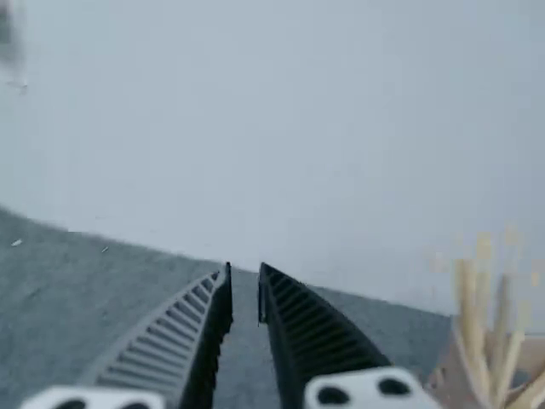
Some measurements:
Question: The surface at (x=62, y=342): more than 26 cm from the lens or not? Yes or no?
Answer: yes

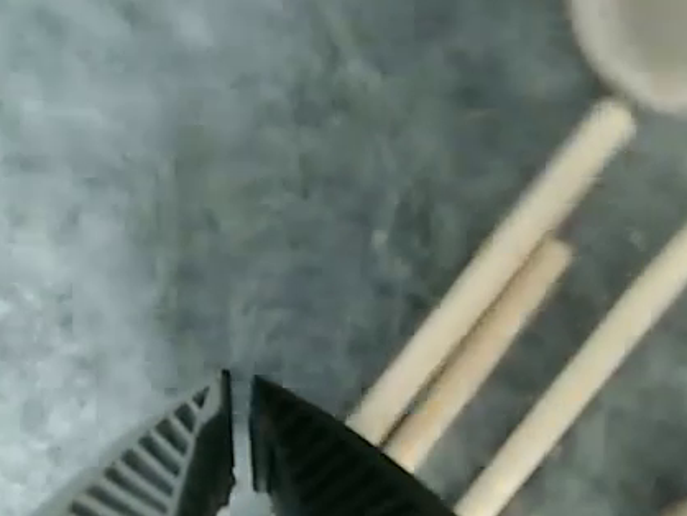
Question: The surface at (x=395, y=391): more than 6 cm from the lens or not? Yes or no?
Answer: yes

